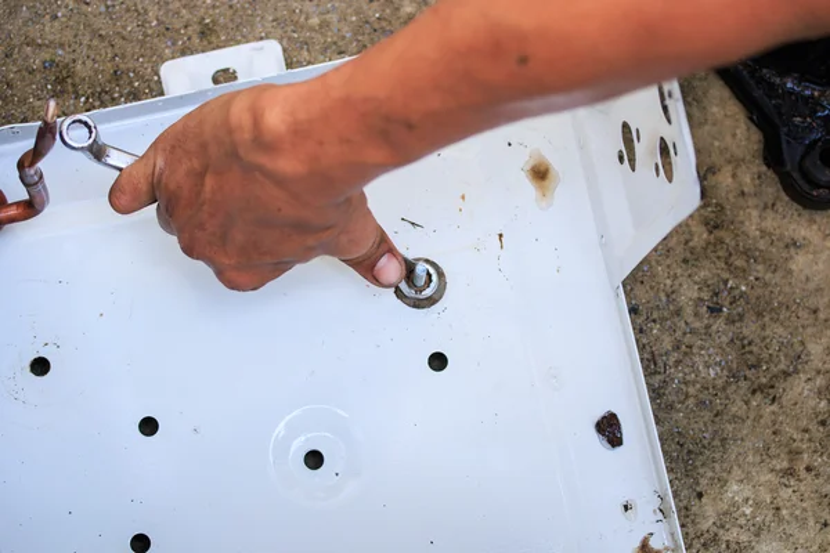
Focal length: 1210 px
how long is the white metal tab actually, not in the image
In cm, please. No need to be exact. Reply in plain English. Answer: The real-world length of the white metal tab comes to approximately 7 cm.
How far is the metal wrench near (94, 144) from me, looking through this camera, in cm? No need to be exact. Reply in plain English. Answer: The estimated depth of the metal wrench near (94, 144) from the camera is 59 cm.
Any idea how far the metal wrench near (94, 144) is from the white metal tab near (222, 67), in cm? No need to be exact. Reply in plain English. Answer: The distance of the metal wrench near (94, 144) from the white metal tab near (222, 67) is about 15 cm.
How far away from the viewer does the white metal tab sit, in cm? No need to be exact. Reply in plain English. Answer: The z-distance from the camera to the white metal tab is 72 cm.
